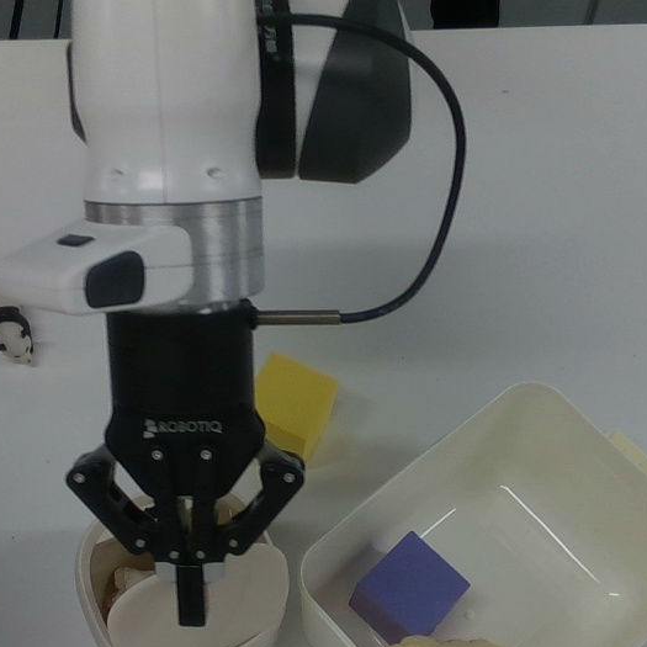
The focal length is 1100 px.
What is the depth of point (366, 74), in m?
0.560
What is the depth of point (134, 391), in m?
0.537
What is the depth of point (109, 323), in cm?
54.4
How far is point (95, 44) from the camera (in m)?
0.492
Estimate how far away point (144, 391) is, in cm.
53.4
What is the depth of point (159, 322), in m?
0.528
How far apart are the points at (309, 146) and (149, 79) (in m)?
0.125
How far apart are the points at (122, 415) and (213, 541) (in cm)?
8.2
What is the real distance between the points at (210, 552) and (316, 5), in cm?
29.0
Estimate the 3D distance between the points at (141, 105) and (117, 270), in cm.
7.4
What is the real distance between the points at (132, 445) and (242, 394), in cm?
6.5
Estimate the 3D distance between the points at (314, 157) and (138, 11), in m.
0.145
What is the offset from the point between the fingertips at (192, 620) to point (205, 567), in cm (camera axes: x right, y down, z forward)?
0.8, -3.1, -1.7
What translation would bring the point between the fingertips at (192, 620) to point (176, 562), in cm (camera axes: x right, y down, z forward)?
-0.7, -3.4, -2.2
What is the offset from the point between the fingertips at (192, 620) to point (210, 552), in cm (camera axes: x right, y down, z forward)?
1.1, -4.0, -2.5
